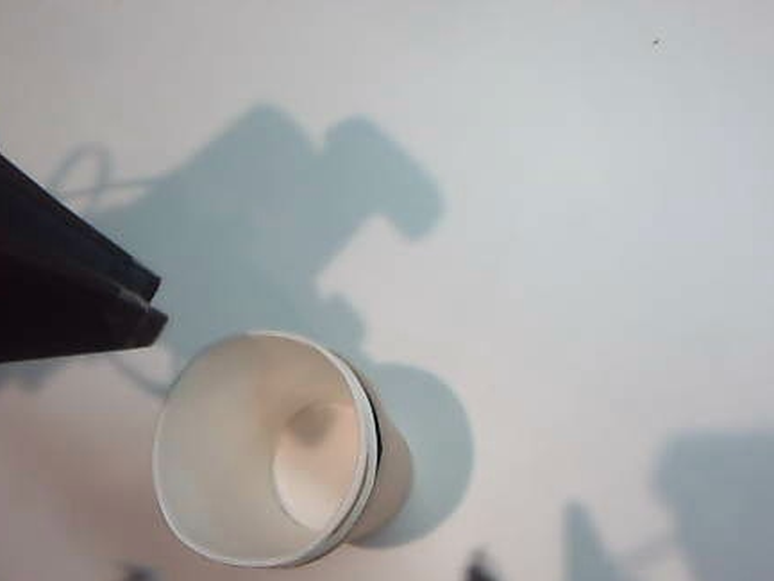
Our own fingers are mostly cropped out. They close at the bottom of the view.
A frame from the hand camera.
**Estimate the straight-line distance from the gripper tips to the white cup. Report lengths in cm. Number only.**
29.6

